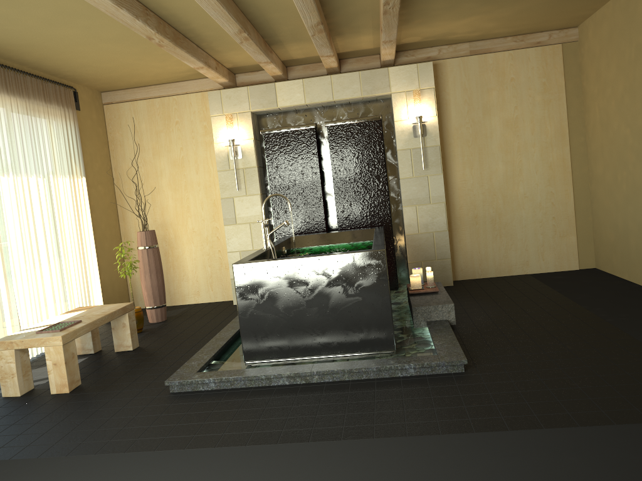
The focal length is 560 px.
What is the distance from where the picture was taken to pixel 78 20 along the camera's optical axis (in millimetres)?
4186

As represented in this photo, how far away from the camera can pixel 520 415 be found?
2.69 meters

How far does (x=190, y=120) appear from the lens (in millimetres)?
6577

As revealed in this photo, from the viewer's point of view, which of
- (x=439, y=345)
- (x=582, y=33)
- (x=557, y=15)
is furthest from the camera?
(x=582, y=33)

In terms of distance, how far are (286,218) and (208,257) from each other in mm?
1162

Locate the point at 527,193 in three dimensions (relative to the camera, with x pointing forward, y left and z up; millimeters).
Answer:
(6237, -2318, 429)

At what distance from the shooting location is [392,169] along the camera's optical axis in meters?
6.35

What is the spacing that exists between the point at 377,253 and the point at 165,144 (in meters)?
3.84

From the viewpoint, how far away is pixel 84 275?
230 inches

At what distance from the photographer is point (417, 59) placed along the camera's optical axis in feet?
20.5

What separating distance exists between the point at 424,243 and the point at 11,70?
4.35 m

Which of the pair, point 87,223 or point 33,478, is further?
point 87,223

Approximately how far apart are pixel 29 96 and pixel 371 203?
3544mm

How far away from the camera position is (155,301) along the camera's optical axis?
5.85 metres

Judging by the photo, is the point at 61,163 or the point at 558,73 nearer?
the point at 61,163

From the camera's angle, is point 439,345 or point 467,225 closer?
point 439,345

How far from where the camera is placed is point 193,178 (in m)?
6.63

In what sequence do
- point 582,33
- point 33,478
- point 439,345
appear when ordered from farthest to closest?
1. point 582,33
2. point 439,345
3. point 33,478

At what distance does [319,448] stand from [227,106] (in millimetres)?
4448

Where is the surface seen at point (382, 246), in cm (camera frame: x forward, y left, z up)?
(394, -43, -10)

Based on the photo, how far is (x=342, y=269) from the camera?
3786 mm

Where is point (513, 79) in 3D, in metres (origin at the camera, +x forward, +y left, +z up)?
(6.15, -2.13, 1.69)

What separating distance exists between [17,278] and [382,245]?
3.16 meters
